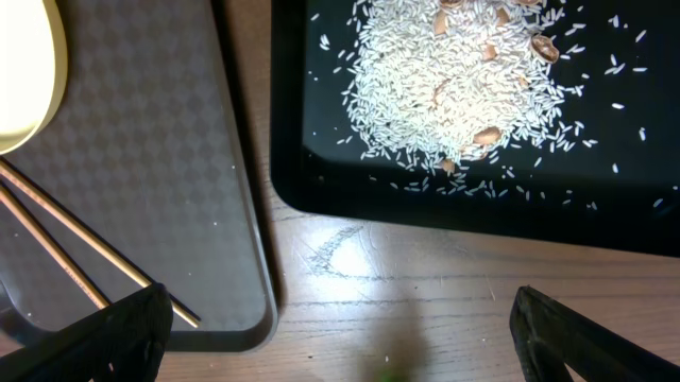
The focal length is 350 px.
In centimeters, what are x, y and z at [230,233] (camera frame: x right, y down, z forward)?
(-8.7, 3.6, 28.1)

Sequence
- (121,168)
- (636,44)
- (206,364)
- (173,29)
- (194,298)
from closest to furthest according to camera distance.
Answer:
(636,44), (173,29), (121,168), (194,298), (206,364)

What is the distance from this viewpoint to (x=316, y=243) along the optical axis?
276 millimetres

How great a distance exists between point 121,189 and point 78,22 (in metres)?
0.13

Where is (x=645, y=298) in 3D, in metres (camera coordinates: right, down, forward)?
(0.225, 0.080, 0.249)

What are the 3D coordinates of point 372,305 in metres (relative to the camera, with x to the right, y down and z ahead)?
(0.030, 0.096, 0.286)

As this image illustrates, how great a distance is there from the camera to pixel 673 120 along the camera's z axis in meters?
0.21

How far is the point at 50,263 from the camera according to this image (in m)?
0.32

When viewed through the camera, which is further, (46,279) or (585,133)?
(46,279)

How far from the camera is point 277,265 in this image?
0.29 metres

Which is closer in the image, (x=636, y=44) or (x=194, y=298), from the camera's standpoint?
(x=636, y=44)

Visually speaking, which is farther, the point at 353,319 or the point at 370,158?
the point at 353,319

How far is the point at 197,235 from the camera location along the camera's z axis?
0.29m

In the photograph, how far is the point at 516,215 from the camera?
9.31 inches

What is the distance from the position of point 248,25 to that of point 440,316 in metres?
0.26

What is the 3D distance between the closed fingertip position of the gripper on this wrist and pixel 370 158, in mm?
162

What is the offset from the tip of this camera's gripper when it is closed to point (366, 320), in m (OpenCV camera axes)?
(0.025, 0.077, 0.197)

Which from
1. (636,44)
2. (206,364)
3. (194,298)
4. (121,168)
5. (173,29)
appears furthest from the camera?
(206,364)

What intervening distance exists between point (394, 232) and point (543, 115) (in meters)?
0.13

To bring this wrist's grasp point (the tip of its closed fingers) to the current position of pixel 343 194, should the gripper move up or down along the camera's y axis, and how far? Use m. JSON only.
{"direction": "up", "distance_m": 0.031}

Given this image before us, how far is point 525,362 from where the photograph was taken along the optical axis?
0.291 ft

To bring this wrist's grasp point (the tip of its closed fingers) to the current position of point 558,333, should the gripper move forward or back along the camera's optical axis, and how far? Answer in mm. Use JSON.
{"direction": "back", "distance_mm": 19}

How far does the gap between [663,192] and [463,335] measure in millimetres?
171

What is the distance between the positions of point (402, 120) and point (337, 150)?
0.05 m

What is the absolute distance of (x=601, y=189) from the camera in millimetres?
226

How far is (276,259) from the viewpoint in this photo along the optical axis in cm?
28.6

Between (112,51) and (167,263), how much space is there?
0.570 ft
